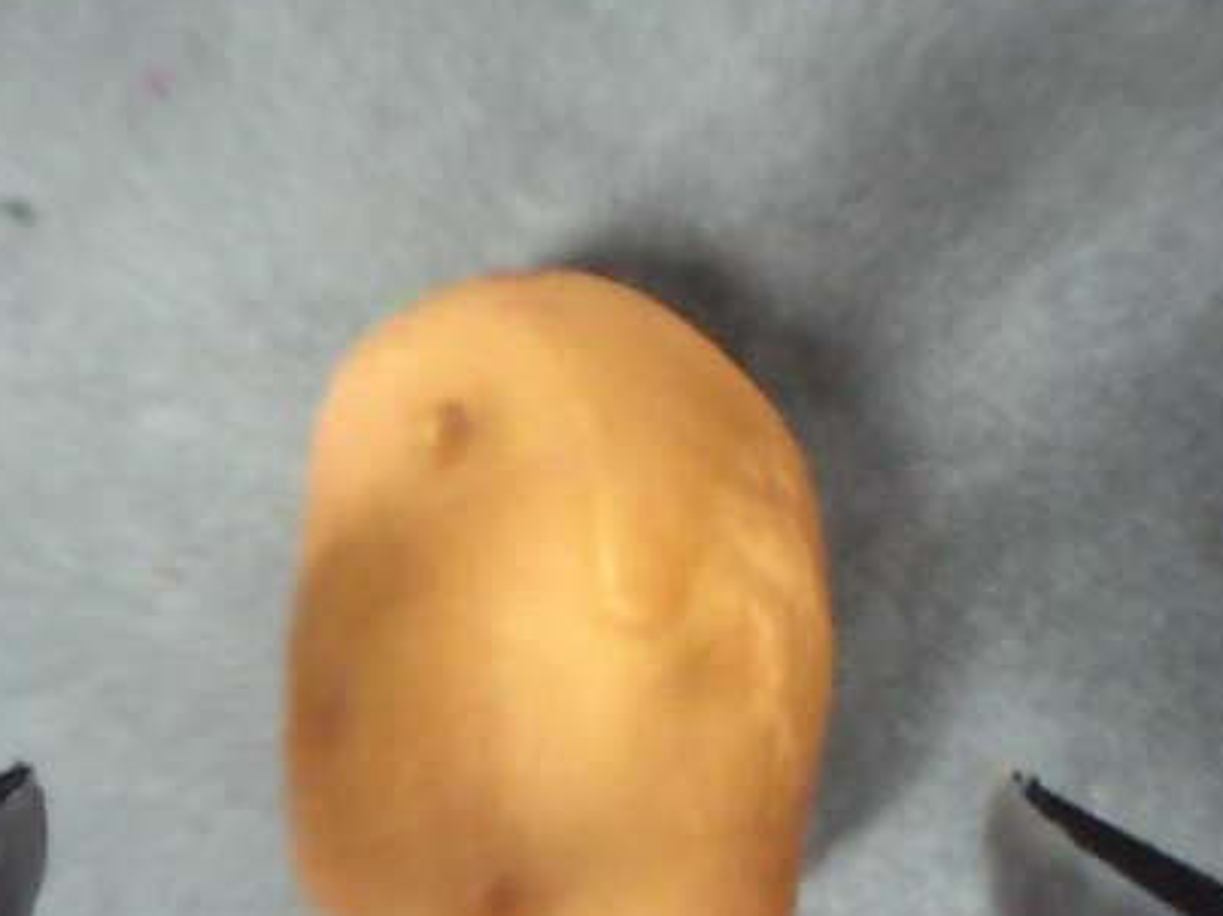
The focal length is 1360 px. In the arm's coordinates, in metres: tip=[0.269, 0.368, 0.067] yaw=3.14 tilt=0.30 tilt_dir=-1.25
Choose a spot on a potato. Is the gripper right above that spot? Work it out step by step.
Potato: pixel (559, 665)
Going straight down, the gripper lands at: (539, 801)
Error right in the image ≈ 0.003 m
Error up in the image ≈ 0.015 m
Image right, in the arm's axes = (cos(yaw), sin(yaw)) = (cos(3.14), sin(3.14)) = (-1.000, 0.002)
Image up, in the arm's axes = (-sin(yaw), cos(yaw)) = (-0.002, -1.000)
Move = error right × image right + error up × image up = 0.003 × (-1.000, 0.002) + 0.015 × (-0.002, -1.000) = (-0.003, -0.015) m
Goal = tip + move = (0.269, 0.368) + (-0.003, -0.015) = (0.266, 0.353) m
Distance to move = √((-0.003)² + (-0.015)²) = 0.015 m
Lined up (within 0.02 m)? 0.015 < 0.02, so yes
